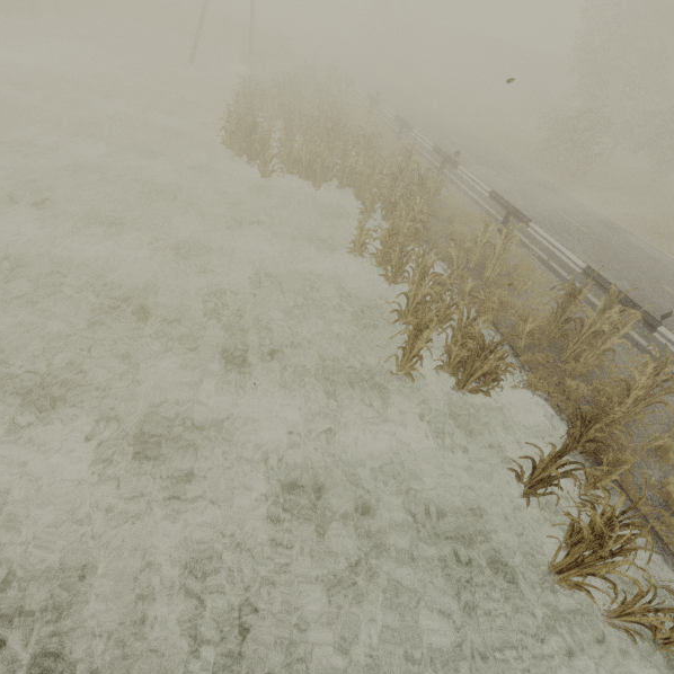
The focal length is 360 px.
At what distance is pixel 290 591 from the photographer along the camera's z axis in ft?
14.3

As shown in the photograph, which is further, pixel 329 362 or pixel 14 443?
pixel 329 362

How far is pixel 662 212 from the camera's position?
715 inches

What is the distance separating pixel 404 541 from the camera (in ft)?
16.5

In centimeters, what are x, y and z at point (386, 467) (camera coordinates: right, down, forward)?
(80, 214, 586)

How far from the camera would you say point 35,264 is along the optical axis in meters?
7.65

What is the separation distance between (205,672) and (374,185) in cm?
1160

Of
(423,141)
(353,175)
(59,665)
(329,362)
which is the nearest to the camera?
(59,665)

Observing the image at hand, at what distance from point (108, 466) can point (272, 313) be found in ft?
13.8

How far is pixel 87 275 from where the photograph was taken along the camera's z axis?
25.4 ft

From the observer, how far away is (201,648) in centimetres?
381

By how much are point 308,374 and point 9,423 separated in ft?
14.8

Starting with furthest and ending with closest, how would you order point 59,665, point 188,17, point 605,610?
point 188,17 → point 605,610 → point 59,665

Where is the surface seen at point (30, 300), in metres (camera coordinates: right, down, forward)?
(-5.80, -0.69, 6.91)

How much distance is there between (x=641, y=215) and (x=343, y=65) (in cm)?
3048

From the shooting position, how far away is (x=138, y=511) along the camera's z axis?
4667 millimetres

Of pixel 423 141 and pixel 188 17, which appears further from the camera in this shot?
pixel 188 17

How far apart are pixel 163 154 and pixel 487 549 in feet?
49.0

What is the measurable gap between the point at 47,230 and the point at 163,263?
2769 millimetres

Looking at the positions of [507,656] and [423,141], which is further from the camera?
[423,141]

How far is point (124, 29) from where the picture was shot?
91.8 ft

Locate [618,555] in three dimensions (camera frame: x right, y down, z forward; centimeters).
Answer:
(318, 247, 401)
